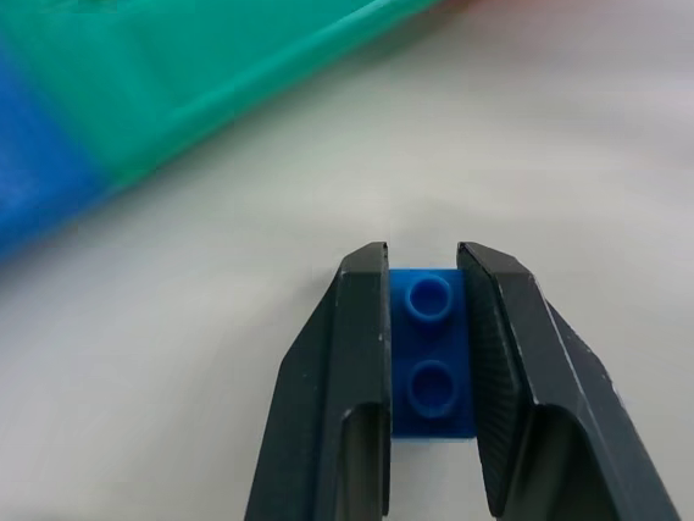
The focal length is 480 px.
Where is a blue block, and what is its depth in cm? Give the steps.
Position in the image: (429, 349)
Edges: (431, 269), (434, 439)
Size in the image = sqrt((434 - 431)^2 + (439 - 269)^2) = 170 px
Real size ≈ 2.9 cm
Depth = focal length * real size / size in the image = 480 * 2.9 / 170 = 8.2 cm
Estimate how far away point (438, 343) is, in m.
0.083
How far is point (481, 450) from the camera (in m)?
0.073
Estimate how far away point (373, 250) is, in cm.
9.2
